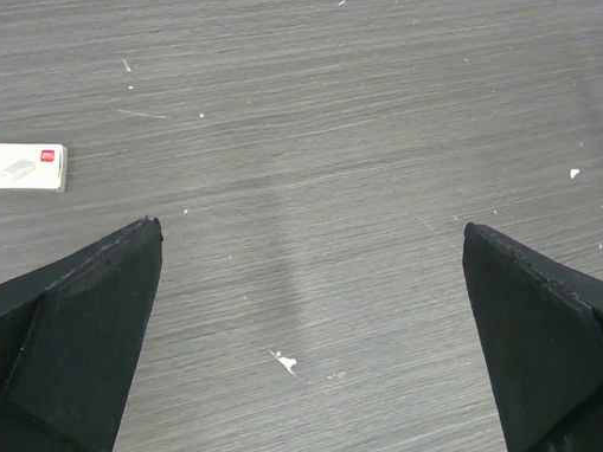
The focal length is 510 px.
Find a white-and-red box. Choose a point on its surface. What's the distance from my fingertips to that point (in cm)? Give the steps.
Where the fingertips would meet: at (311, 232), depth ≈ 14.9 cm
White-and-red box: at (11, 167), depth ≈ 33.5 cm
Forward = object depth - fingertip depth = 33.5 - 14.9 = 18.6 cm
Right of the fingertips ≈ -20.1 cm
Down from the fingertips ≈ -2.0 cm
Total distance = sqrt(forward^2 + right^2 + down^2) = sqrt(18.6^2 + (-20.1)^2 + (-2.0)^2) = 27.5 cm
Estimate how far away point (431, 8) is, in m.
0.439
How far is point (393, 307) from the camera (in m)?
0.376
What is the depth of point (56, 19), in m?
0.380
